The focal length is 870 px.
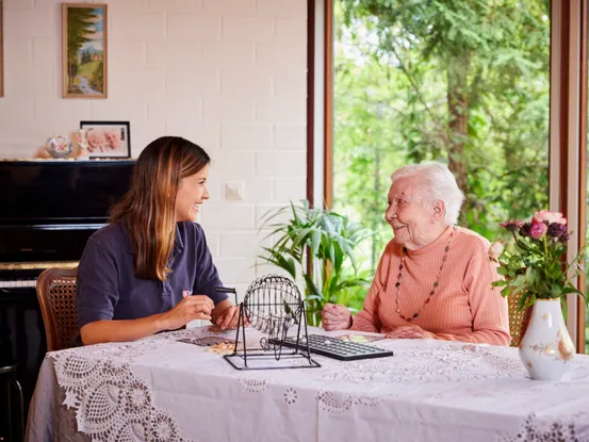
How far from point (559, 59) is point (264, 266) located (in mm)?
1842

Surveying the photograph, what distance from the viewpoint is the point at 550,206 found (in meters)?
3.95

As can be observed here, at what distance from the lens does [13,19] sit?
446 centimetres

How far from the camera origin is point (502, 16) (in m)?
4.08

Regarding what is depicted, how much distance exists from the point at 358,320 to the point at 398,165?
6.24 ft

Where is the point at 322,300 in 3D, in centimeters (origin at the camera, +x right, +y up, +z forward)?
(14, -40, 440)

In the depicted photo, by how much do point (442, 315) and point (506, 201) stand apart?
1.65 metres

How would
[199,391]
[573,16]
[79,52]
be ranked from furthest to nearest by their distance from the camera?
1. [79,52]
2. [573,16]
3. [199,391]

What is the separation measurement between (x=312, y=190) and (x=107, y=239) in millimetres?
2332

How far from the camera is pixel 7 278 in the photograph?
13.3ft

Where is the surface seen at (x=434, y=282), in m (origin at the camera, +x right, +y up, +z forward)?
(0.43, -0.19, 2.68)

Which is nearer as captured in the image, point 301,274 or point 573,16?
point 573,16

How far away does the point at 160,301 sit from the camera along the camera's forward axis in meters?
2.65

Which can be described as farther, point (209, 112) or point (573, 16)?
point (209, 112)

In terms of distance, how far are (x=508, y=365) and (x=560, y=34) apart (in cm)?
234

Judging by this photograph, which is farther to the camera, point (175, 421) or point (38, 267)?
point (38, 267)

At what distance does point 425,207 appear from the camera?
2760 mm

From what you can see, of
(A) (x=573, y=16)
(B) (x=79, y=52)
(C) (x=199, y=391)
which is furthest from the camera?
(B) (x=79, y=52)

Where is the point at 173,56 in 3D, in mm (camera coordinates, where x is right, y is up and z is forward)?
(-637, 860, 4592)

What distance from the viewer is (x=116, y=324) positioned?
2.42 metres

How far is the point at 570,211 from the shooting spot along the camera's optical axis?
12.7ft

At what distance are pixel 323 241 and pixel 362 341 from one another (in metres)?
2.00

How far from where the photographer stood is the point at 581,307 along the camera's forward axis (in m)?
3.89
